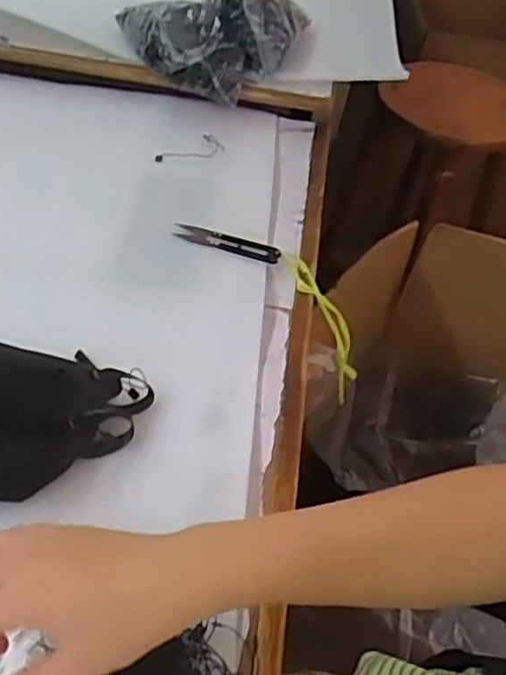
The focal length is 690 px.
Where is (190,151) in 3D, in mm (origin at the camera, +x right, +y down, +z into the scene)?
(-73, -204, 778)

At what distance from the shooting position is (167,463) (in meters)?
0.501

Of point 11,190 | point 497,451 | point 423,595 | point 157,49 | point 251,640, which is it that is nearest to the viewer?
point 423,595

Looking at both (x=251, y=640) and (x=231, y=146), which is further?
(x=231, y=146)

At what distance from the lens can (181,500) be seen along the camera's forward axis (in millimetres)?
487

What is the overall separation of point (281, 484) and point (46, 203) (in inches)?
15.61

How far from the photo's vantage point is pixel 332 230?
1.595 metres

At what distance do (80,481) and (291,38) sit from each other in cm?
63.1

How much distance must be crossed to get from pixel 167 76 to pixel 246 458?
1.657ft

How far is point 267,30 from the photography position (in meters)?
0.820

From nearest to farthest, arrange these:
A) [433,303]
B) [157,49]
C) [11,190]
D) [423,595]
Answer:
[423,595]
[11,190]
[157,49]
[433,303]

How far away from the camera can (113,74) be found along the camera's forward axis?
33.48 inches

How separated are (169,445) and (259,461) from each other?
2.71 inches

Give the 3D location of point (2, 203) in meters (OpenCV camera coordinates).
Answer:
(-0.261, -0.139, 0.707)

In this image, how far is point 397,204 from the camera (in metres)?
1.483

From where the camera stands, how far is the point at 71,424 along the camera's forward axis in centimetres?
48.0

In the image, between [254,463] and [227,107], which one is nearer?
[254,463]

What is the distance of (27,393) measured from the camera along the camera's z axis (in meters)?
0.475

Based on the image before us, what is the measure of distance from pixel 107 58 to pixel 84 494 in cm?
58.1

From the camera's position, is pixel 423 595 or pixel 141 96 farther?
pixel 141 96

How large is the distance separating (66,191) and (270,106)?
0.282m

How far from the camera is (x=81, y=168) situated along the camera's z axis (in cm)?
73.6

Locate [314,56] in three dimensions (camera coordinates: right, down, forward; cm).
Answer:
(7.3, -35.6, 91.8)
